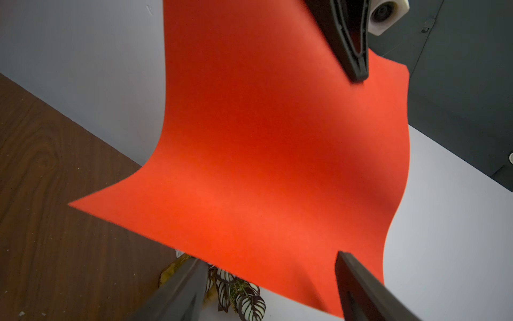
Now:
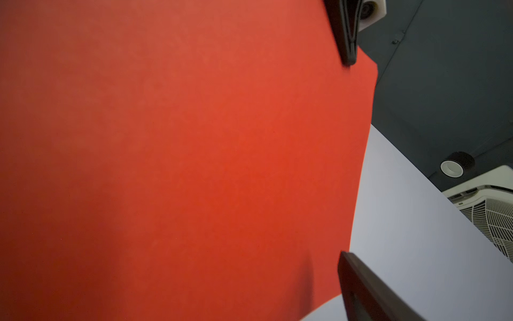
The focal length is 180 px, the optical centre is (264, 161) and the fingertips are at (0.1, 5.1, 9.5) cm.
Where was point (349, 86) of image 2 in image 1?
[366, 101]
